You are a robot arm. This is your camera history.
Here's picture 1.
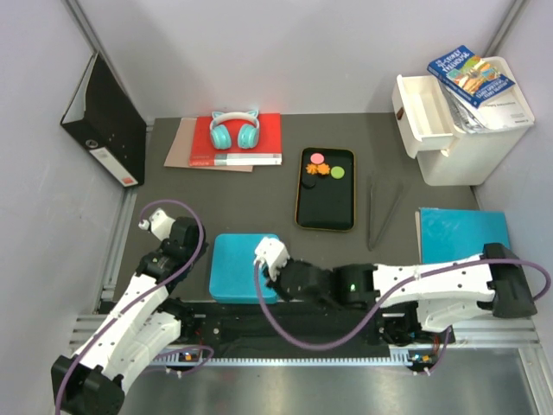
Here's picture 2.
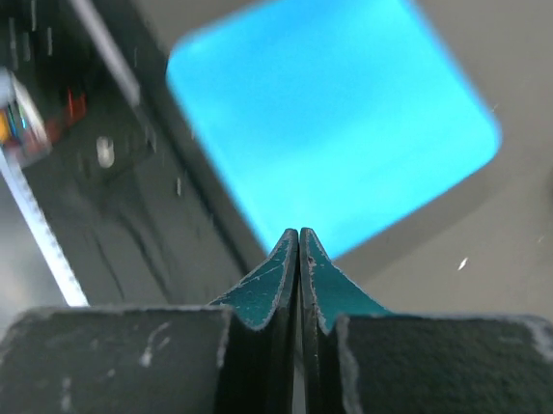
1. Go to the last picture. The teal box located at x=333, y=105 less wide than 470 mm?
Yes.
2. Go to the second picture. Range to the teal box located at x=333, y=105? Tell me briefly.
Roughly 265 mm from the viewpoint.
